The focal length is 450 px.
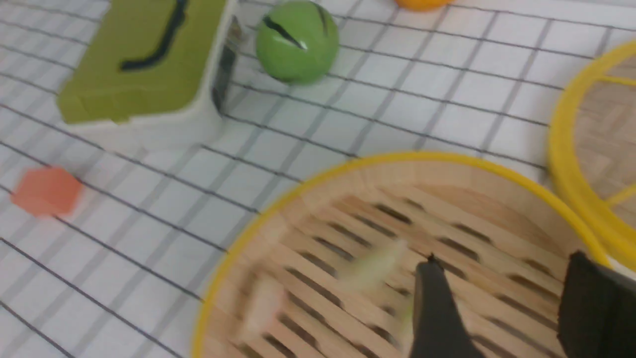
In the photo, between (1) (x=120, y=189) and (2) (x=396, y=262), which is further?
(1) (x=120, y=189)

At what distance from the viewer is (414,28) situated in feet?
1.392

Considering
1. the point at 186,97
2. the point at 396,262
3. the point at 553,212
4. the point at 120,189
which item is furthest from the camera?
the point at 120,189

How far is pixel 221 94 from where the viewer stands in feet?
1.345

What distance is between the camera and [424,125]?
36.2 cm

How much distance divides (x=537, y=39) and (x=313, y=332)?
0.994ft

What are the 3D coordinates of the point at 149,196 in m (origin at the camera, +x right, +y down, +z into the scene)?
(-0.154, 0.008, 0.391)

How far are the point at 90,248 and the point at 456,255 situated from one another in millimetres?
295

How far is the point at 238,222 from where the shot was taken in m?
0.354

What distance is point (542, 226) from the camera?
261mm

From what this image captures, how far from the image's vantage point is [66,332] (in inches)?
13.45

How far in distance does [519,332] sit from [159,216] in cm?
28.4

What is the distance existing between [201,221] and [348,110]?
0.505 feet

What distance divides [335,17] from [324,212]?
0.254 meters

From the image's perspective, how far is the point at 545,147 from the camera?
326 mm

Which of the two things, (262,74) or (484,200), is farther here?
(262,74)

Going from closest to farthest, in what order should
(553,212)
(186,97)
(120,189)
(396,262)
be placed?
(553,212) < (396,262) < (186,97) < (120,189)

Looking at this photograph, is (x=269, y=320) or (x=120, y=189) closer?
(x=269, y=320)

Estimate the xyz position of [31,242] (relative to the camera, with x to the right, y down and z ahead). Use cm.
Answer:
(-26.0, 4.8, 39.7)

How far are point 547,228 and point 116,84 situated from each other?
31.9 centimetres

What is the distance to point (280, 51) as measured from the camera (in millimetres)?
388

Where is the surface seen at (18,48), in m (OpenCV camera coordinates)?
(-0.398, -0.179, 0.581)

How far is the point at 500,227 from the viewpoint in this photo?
277mm
